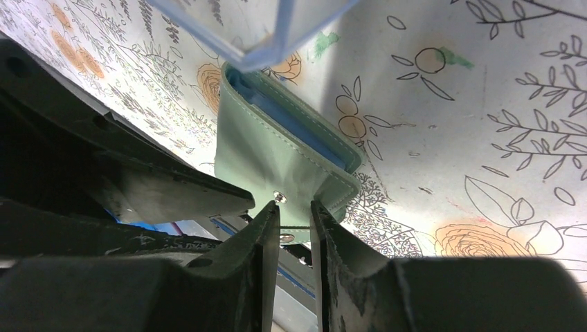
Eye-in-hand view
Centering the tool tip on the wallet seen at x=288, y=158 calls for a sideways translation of 0.3 cm left.
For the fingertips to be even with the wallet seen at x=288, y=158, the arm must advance 0.7 cm.
